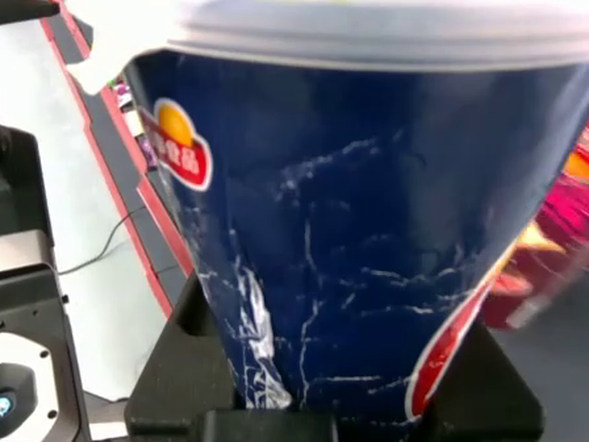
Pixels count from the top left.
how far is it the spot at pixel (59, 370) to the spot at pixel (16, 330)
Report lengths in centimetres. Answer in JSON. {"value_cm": 5.8}
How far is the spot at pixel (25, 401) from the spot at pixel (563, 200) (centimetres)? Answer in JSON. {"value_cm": 40.7}
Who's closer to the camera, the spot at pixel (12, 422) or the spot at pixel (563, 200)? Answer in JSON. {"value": "spot at pixel (563, 200)"}
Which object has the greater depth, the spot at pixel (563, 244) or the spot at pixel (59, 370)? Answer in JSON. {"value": "spot at pixel (59, 370)"}
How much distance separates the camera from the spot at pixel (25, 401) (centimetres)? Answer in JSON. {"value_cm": 33.6}
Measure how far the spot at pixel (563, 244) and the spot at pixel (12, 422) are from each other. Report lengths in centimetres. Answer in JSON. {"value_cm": 41.0}
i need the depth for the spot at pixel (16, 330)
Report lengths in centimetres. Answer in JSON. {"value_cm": 36.9}
